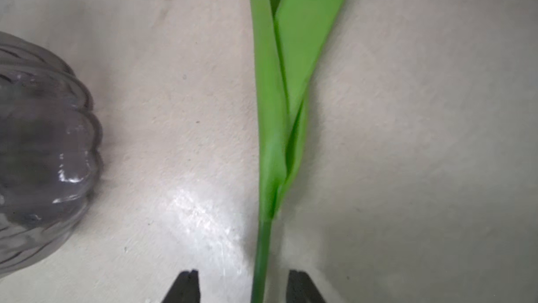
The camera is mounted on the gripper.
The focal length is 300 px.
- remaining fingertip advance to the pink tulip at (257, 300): 0.011 m.
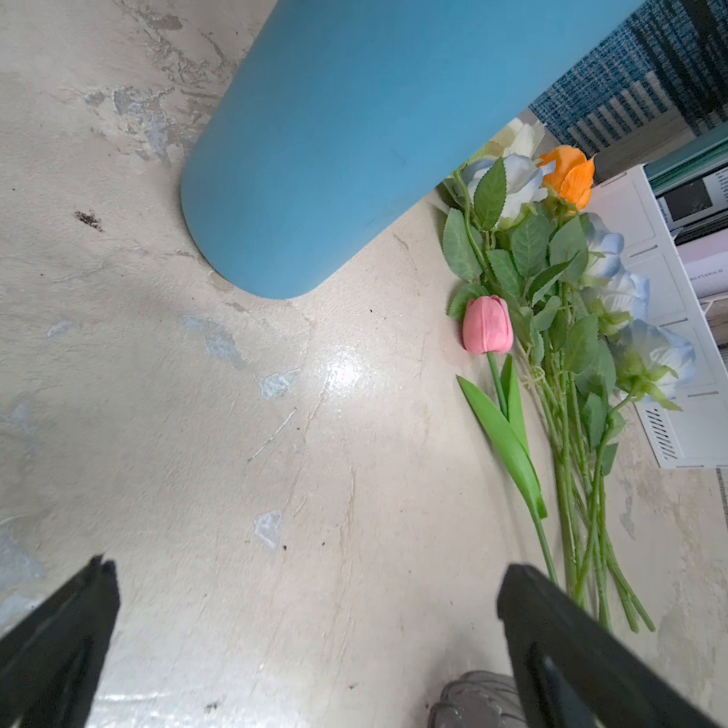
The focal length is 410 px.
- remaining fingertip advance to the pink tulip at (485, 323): 0.222 m.
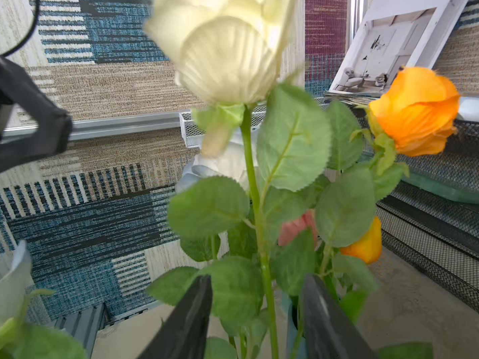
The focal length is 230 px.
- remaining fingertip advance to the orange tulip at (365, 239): 0.075 m.
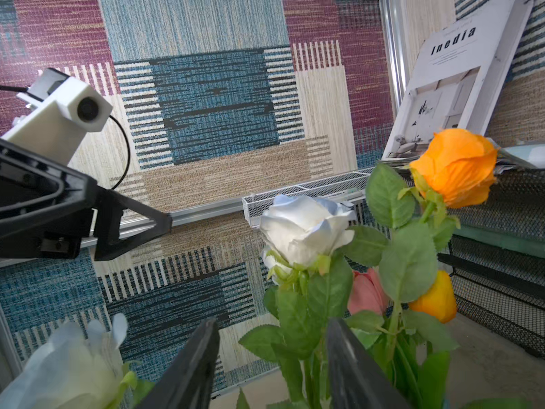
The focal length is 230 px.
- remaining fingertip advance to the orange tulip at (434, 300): 0.073 m.
